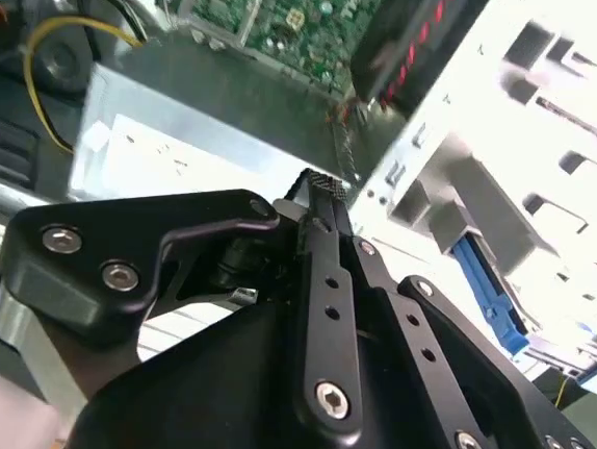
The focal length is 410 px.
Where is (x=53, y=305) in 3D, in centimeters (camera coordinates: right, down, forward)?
(-4.0, 1.3, 6.7)

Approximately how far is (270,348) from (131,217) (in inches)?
1.56

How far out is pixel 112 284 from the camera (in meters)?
0.07

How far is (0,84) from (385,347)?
34.7 cm

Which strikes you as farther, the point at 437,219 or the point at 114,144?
the point at 437,219

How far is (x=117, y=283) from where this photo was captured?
69 millimetres

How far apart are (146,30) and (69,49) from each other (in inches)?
2.77

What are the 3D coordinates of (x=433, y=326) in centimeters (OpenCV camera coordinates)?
(3.4, 2.6, 10.6)

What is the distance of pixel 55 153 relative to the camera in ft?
0.79

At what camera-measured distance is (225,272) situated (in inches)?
4.19

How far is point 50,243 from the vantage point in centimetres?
7.0

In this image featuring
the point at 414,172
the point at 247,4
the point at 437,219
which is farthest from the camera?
the point at 437,219

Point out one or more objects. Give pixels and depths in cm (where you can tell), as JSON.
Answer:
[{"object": "yellow cable", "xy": [29, 63]}, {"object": "pale fixture", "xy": [479, 149], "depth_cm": 36.2}, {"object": "green motherboard", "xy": [273, 3], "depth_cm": 29.4}, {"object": "silver power supply", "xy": [221, 91], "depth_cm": 23.2}]

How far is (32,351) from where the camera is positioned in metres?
0.07

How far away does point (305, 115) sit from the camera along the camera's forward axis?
271mm

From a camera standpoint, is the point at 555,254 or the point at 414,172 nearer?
the point at 414,172

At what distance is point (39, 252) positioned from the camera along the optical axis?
6.7 cm

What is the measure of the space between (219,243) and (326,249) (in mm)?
27
